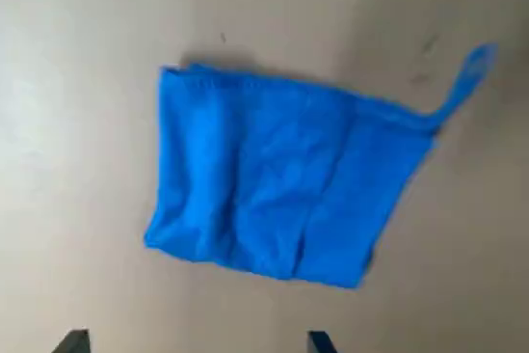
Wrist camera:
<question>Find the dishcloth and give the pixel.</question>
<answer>[283, 174]</answer>
